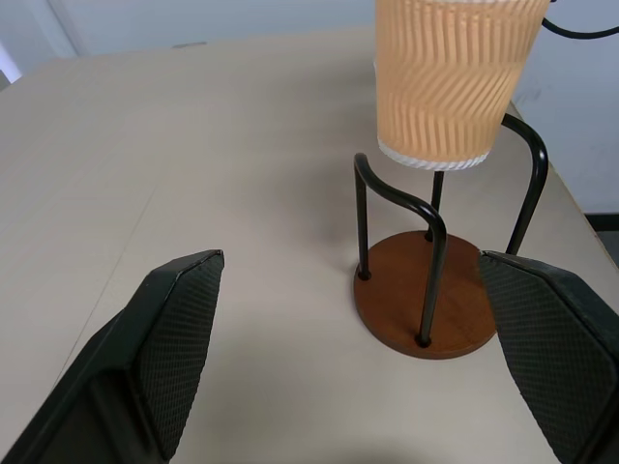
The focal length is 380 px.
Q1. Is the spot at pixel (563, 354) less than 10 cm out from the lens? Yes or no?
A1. yes

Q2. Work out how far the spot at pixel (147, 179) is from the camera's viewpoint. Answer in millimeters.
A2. ~415 mm

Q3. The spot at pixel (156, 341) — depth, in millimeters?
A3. ~64 mm

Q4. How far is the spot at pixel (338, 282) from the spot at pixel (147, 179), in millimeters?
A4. ~255 mm

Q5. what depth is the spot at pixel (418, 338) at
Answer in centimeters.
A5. ~23.7 cm

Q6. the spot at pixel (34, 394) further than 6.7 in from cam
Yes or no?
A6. yes

